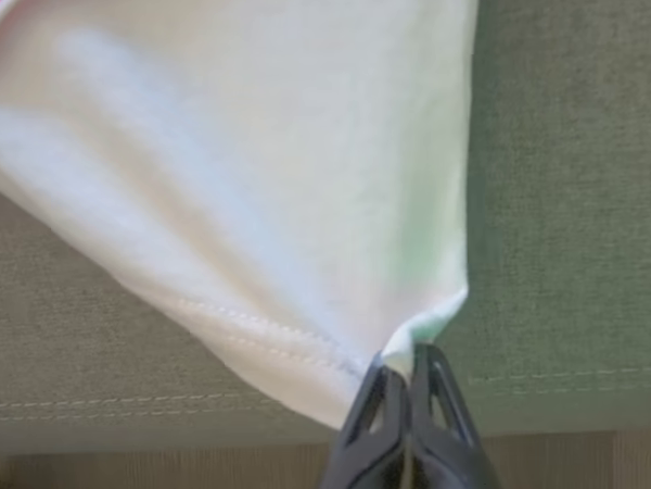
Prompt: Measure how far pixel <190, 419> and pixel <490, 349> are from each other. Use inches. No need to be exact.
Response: 4 inches

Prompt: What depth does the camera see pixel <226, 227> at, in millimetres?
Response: 130 millimetres

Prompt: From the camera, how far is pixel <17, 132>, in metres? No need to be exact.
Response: 0.14 metres

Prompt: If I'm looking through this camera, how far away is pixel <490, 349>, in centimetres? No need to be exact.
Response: 15 centimetres

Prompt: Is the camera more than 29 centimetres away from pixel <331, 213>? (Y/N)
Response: N

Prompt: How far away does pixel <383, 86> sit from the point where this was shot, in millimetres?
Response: 126 millimetres

